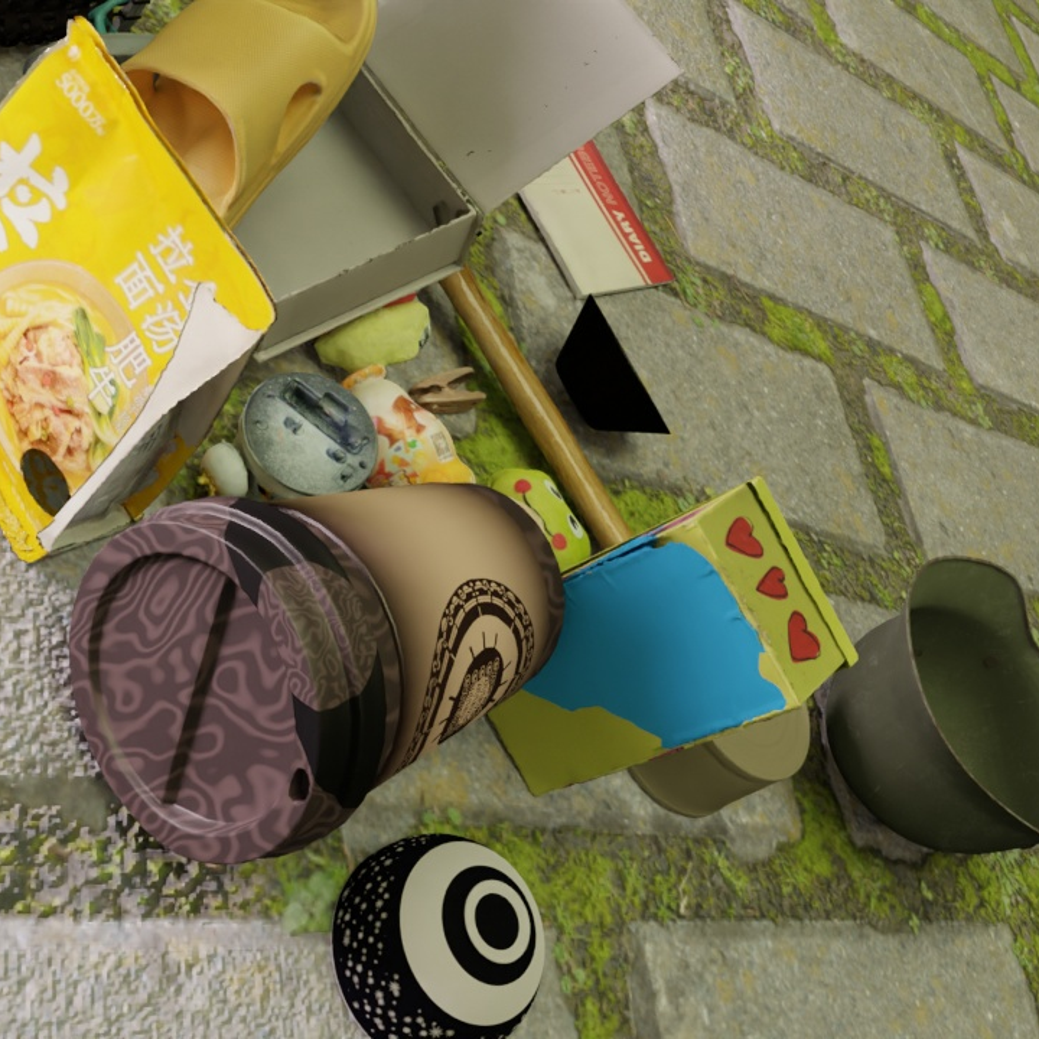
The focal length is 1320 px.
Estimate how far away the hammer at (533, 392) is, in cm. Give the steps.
Edges: (453, 273), (618, 545)
Physical span parallel to the image plane ≈ 23.3 cm
Span in the image = √((618 - 453)² + (545 - 273)²) = 318 px
Depth = focal length × physical span / span in the image = 1320 × 23.3 / 318 = 96.7 cm
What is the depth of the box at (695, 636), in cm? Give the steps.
Edges: (495, 734), (814, 576)
Physical span parallel to the image plane ≈ 21.0 cm
Span in the image = √((814 - 495)² + (734 - 576)²) = 356 px
Depth = focal length × physical span / span in the image = 1320 × 21.0 / 356 = 77.9 cm
